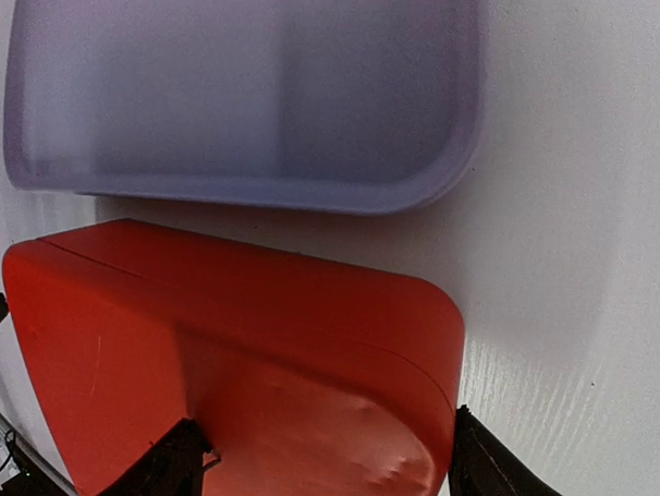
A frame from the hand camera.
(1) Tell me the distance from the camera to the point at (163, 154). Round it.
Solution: 6 in.
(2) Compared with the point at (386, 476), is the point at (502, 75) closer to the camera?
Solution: No.
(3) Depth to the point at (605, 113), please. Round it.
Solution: 3 in.
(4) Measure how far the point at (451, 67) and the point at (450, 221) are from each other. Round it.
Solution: 2 in.
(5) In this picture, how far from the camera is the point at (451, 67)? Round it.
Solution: 4 in.
